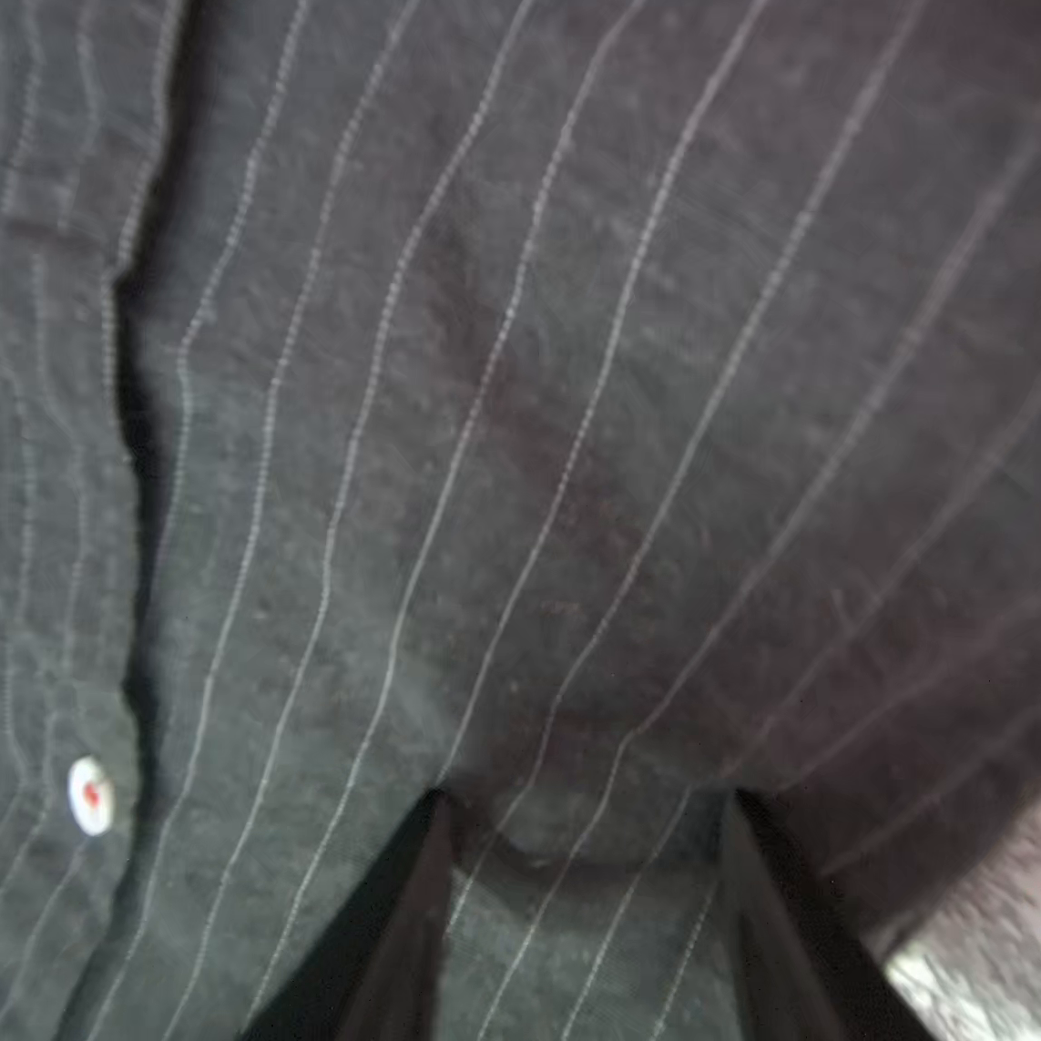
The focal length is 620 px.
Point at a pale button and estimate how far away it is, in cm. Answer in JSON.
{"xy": [89, 784], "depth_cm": 12.2}
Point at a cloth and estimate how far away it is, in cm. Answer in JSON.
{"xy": [587, 386], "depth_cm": 8.2}
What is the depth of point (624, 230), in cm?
7.5
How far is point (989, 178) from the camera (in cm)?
6.5
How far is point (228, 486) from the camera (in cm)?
9.8
